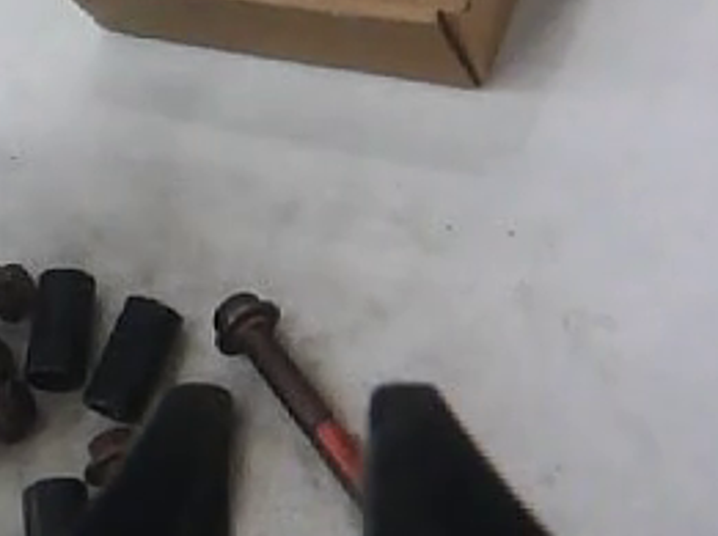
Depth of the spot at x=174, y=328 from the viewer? About 40.0 cm.
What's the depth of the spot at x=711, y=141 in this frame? About 37.8 cm.
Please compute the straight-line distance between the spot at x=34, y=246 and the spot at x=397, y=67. About 13.3 cm.
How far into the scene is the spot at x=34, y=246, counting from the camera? About 44.2 cm.
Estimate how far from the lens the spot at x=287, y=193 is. About 41.8 cm.
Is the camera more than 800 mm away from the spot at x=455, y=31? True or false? False.
